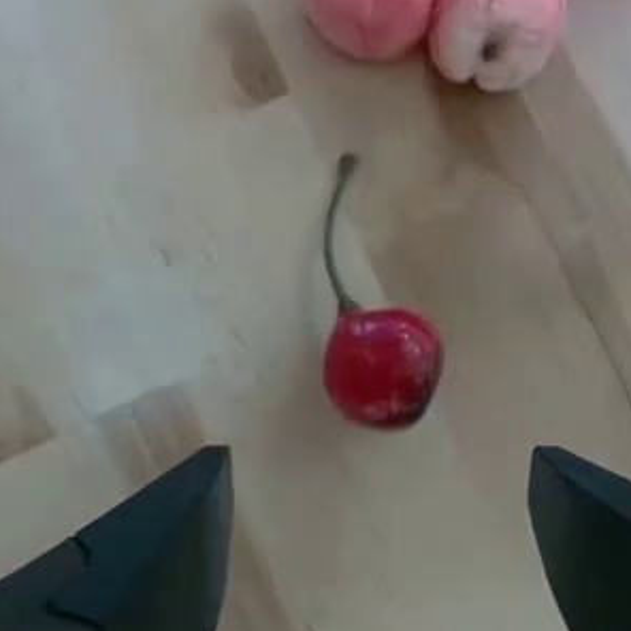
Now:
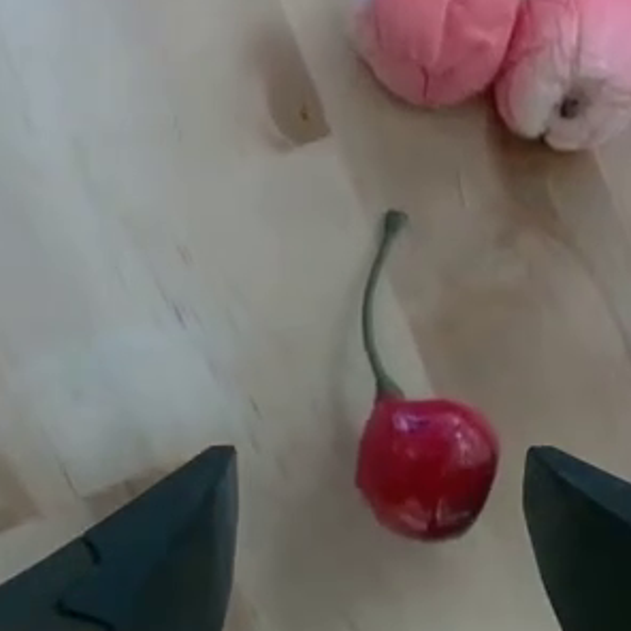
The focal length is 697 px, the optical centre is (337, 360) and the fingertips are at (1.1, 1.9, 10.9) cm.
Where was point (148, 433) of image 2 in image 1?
[145, 360]
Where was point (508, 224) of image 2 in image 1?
[448, 160]
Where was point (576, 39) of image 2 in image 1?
out of view
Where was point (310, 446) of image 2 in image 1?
[284, 360]
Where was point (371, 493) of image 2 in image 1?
[337, 393]
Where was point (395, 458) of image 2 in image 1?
[355, 361]
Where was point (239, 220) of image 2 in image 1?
[212, 172]
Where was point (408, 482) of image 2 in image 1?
[366, 381]
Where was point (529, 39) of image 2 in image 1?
out of view
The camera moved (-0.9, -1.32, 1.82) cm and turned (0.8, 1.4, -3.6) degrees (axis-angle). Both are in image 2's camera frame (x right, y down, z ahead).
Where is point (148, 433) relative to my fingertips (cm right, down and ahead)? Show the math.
Same point in image 1: (145, 360)
Lens distortion: small
With the camera's turn undone = (145, 360) rotated by (-0.8, -1.4, 3.6) degrees = (127, 357)
Parallax in y = 357 - 433 = -76 px
Pixels from centre = 357 - 360 = -3 px
Depth = (focal length * move down - pixels from centre * move ahead) / parallax = (697 * (-1.32) - (-3) * 1.82) / (-76) = (-920.04 - (-5.46)) / (-76) = -914.58 / (-76) = 12.0 cm
Right of the camera = (x - centre x) * depth / focal length = (148 - 337) * 12.0 / 697 = -3.3 cm
Down from the camera = (y - centre y) * depth / focal length = (433 - 360) * 12.0 / 697 = 1.3 cm
From the fingertips = (right, down, depth) - fingertips = (-3.3, 1.3, 12.0) - (1.1, 1.9, 10.9) = (-4.4, -0.6, 1.1) cm
Would the fingertips close on that exact spot? maybe
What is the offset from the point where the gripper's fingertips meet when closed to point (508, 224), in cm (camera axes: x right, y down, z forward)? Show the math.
Same point in image 1: (448, 160)
Lens distortion: small
With the camera's turn undone = (448, 160) rotated by (-0.8, -1.4, 3.6) degrees = (442, 178)
Parallax in x = 442 - 508 = -66 px
Pixels from centre = 442 - 337 = 105 px
Depth = (focal length * move right - pixels from centre * move ahead) / parallax = (697 * (-0.9) - 105 * 1.82) / (-66) = (-627.3 - 191.1) / (-66) = -818.4 / (-66) = 12.4 cm
Right of the camera = (x - centre x) * depth / focal length = (508 - 337) * 12.4 / 697 = 3.0 cm
Down from the camera = (y - centre y) * depth / focal length = (224 - 360) * 12.4 / 697 = -2.4 cm
From the fingertips = (right, down, depth) - fingertips = (3.0, -2.4, 12.4) - (1.1, 1.9, 10.9) = (1.9, -4.3, 1.5) cm
Would the fingertips close on that exact spot? no
